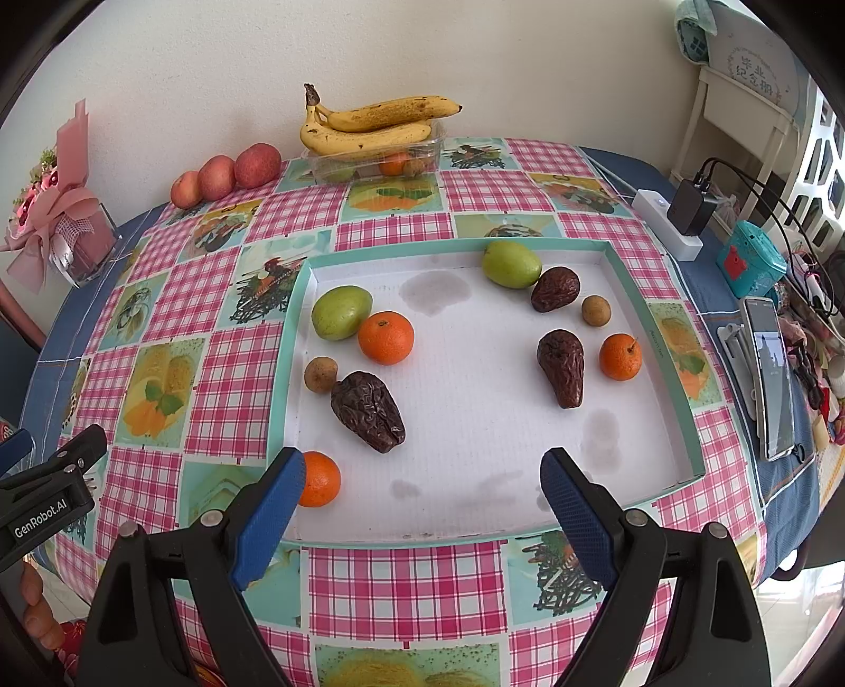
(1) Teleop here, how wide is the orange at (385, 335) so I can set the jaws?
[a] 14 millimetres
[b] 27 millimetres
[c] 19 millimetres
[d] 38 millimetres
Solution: d
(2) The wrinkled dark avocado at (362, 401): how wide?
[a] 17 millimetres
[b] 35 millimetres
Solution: b
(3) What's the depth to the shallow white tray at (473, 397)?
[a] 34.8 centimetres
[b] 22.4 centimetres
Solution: b
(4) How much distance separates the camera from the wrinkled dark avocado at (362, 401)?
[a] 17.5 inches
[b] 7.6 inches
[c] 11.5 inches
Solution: b
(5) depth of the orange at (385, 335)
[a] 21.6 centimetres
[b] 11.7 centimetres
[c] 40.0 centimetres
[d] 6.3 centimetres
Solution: a
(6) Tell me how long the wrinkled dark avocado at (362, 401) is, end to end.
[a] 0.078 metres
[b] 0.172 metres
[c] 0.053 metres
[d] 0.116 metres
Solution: c
